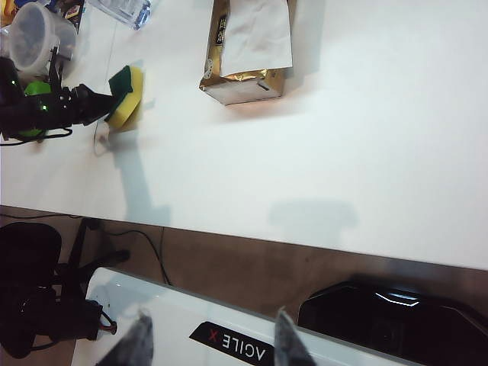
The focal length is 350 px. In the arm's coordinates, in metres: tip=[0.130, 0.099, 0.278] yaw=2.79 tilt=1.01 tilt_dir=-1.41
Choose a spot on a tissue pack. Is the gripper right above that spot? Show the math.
Tissue pack: pixel (252, 85)
Where the gripper would land: (432, 298)
Gap right in the image ~ -0.155 m
Gap up in the image ~ 0.234 m
Image right, in the arm's axes = (cos(yaw), sin(yaw)) = (cos(2.79), sin(2.79)) = (-0.939, 0.344)
Image up, in the arm's axes = (-sin(yaw), cos(yaw)) = (-0.344, -0.939)
Move = gap right * image right + gap up * image up = -0.155 * (-0.939, 0.344) + 0.234 * (-0.344, -0.939) = (0.065, -0.273) m
Goal = tip + move = (0.130, 0.099) + (0.065, -0.273) = (0.195, -0.174) m
Distance to move = sqrt(0.065**2 + (-0.273)**2) = 0.281 m
Lined up (within 0.02 m)? 0.281 >= 0.02, so no
